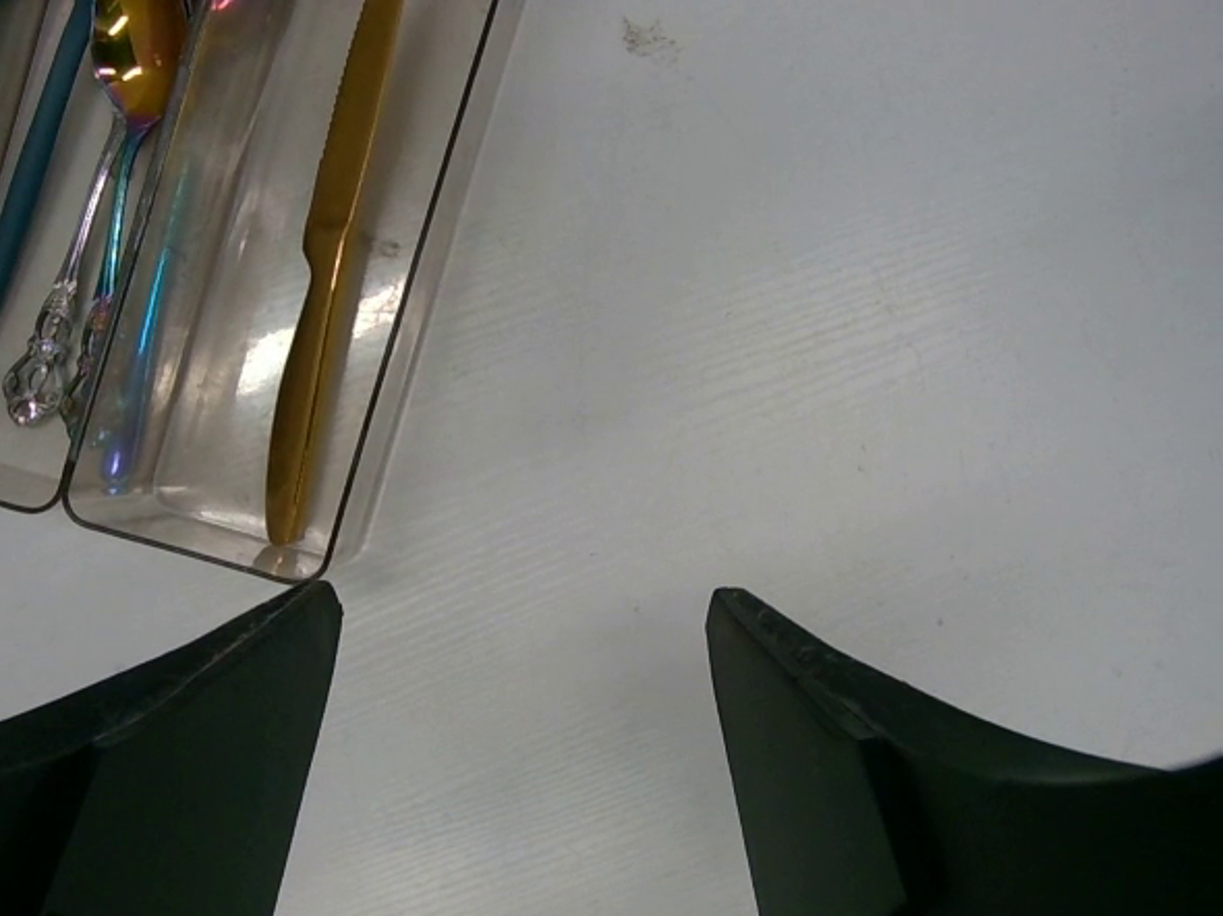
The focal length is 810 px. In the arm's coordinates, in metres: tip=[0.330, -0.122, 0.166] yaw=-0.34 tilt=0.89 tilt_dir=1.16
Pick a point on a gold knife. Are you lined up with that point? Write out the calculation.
Gold knife: pixel (332, 253)
Where the gripper would land if lowered straight down: (499, 559)
Error right in the image: about -0.058 m
Error up in the image: about 0.104 m
Image right, in the arm's axes = (cos(yaw), sin(yaw)) = (cos(-0.34), sin(-0.34)) = (0.943, -0.333)
Image up, in the arm's axes = (-sin(yaw), cos(yaw)) = (0.333, 0.943)
Move = error right * image right + error up * image up = -0.058 * (0.943, -0.333) + 0.104 * (0.333, 0.943) = (-0.020, 0.117) m
Target = tip + move = (0.330, -0.122) + (-0.020, 0.117) = (0.310, -0.005) m
Distance to move = sqrt((-0.020)^2 + 0.117^2) = 0.119 m
Lined up (within 0.02 m)? 0.119 >= 0.02, so no
